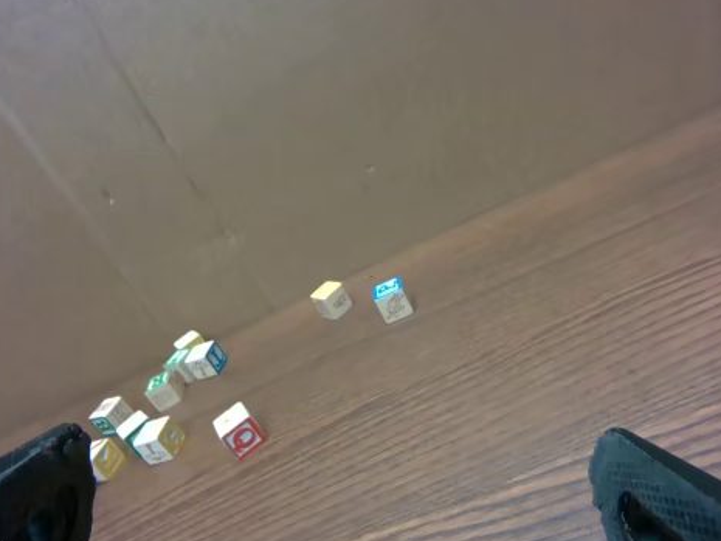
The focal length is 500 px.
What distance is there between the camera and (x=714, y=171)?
0.465 meters

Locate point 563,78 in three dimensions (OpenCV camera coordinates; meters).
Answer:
(0.229, -0.217, 0.566)

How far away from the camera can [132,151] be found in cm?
57.4

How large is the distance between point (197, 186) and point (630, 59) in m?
0.516

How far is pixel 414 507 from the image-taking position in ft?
1.007

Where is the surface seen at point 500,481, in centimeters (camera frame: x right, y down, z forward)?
(8.2, 12.4, 29.6)

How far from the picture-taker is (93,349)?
0.685 meters

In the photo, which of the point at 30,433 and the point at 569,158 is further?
the point at 30,433

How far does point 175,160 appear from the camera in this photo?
0.581 meters

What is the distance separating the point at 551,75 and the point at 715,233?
263 mm

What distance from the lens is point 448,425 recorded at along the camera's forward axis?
1.156 feet

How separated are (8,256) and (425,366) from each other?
546 mm

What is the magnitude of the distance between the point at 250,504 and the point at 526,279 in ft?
0.982

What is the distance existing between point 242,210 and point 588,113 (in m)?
0.423

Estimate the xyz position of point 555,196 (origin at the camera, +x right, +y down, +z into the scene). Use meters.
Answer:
(0.222, -0.085, 0.572)

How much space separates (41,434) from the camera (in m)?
0.675

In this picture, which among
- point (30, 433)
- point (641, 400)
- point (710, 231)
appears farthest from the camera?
point (30, 433)

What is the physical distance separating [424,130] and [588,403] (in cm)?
36.9

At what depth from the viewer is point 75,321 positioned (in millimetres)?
666

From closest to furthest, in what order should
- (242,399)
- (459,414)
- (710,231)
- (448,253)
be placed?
(459,414) < (710,231) < (242,399) < (448,253)

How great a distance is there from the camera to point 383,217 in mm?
622

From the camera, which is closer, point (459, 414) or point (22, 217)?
point (459, 414)
